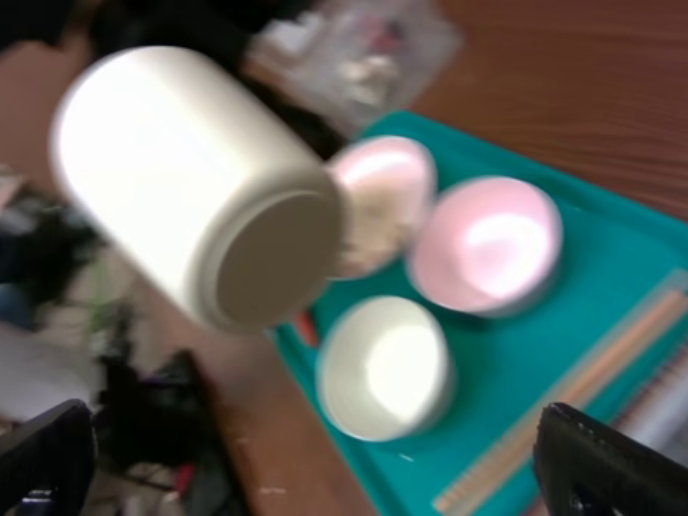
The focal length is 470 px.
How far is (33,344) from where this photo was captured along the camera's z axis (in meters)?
0.383

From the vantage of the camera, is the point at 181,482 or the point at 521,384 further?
the point at 181,482

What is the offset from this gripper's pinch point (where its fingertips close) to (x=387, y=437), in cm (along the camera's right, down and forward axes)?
(3.9, 10.0, 25.7)

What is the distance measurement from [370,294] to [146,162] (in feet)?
1.241

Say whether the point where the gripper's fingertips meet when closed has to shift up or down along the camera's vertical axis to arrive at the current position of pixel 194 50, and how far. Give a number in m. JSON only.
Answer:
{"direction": "up", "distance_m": 0.126}

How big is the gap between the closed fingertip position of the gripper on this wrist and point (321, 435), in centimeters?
38.5

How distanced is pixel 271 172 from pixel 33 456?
86mm

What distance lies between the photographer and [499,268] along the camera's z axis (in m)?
0.409

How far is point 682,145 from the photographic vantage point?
372 millimetres

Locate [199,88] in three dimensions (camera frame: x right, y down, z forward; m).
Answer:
(-0.047, -0.055, 0.147)

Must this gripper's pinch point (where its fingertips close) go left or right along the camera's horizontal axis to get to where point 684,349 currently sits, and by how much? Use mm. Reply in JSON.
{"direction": "right", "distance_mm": 221}

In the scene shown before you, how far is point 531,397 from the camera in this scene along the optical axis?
13.84 inches

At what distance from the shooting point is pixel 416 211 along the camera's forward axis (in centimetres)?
50.0

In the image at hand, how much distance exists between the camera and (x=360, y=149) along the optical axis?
582 millimetres

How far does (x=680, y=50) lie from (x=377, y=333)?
0.352 m

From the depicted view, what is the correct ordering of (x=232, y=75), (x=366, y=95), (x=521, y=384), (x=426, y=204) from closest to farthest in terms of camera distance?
(x=232, y=75)
(x=521, y=384)
(x=426, y=204)
(x=366, y=95)

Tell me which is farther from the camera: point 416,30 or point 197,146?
point 416,30

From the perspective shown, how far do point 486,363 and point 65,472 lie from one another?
0.350m

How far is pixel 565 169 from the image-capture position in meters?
0.425

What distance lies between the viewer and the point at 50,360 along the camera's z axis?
39.1 centimetres

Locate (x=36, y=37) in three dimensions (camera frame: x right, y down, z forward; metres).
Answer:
(-0.164, -0.118, 0.236)

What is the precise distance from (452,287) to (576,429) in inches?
12.64

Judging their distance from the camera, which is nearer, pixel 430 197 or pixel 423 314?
pixel 423 314

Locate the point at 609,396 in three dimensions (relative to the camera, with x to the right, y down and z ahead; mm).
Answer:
(177, 92, 320)

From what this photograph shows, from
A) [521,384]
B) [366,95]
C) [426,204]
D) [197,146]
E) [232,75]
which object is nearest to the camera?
[197,146]

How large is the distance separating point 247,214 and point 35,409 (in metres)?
0.386

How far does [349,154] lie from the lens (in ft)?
1.942
